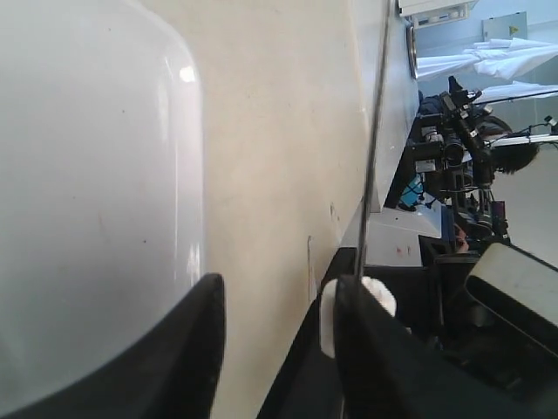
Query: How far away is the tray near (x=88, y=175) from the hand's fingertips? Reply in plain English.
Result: 0.116 meters.
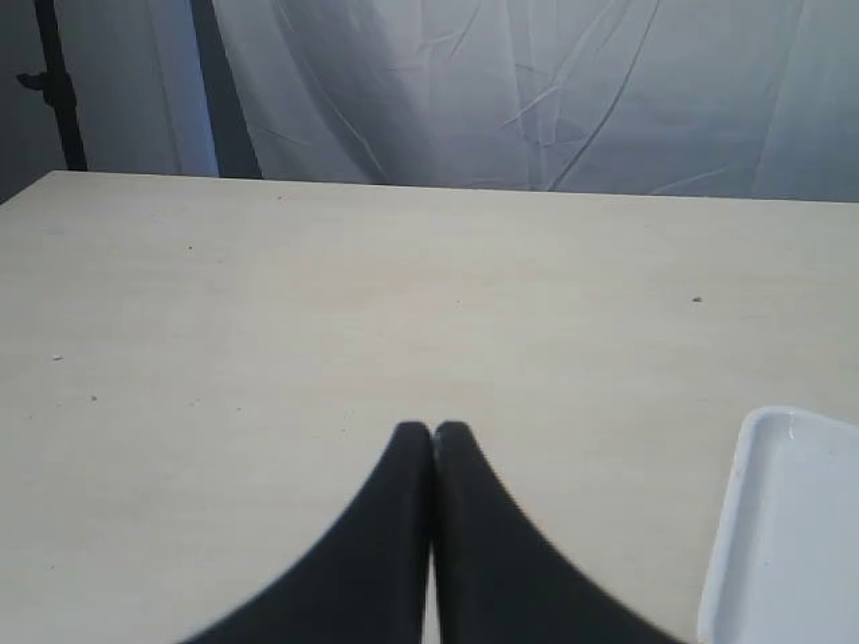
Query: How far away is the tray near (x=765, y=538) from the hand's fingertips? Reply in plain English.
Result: 0.264 meters.
